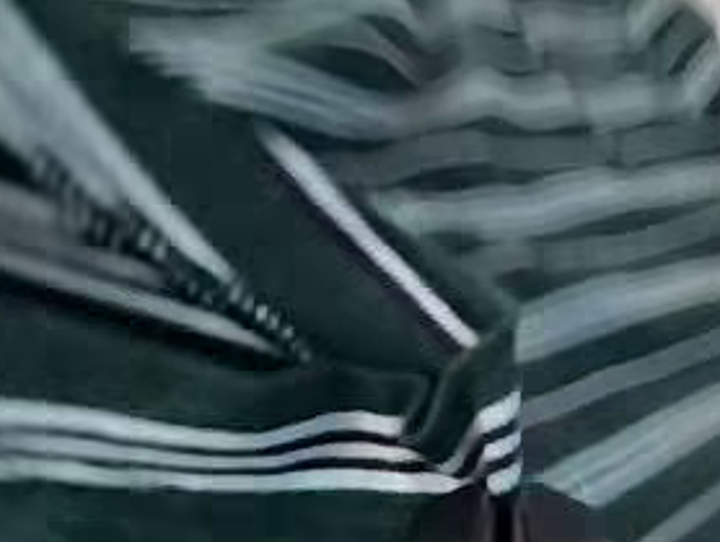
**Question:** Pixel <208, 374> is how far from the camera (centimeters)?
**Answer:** approximately 10.4cm

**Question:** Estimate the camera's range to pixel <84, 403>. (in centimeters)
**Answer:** approximately 9.8cm

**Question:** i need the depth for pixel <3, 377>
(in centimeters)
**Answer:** approximately 9.8cm

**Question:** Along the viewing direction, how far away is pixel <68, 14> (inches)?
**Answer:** approximately 5.2in

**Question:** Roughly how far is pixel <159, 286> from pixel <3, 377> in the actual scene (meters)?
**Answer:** approximately 0.021m

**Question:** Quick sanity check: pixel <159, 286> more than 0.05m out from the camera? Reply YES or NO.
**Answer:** YES

